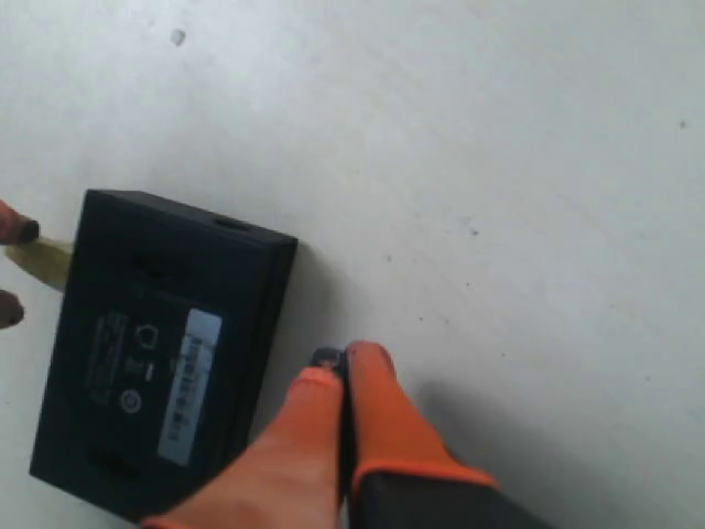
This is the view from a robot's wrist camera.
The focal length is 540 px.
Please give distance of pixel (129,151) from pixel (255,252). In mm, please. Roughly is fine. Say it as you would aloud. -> seventy millimetres
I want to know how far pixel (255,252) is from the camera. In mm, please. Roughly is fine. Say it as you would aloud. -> one hundred twenty-six millimetres
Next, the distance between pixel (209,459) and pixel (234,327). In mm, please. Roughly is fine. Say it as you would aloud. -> thirty-two millimetres
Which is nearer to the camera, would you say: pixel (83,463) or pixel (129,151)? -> pixel (83,463)
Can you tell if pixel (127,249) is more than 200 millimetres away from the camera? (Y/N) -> N
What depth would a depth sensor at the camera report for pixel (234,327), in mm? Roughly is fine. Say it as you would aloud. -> one hundred twenty-eight millimetres
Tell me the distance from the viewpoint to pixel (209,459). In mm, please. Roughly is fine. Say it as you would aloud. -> one hundred thirty-one millimetres
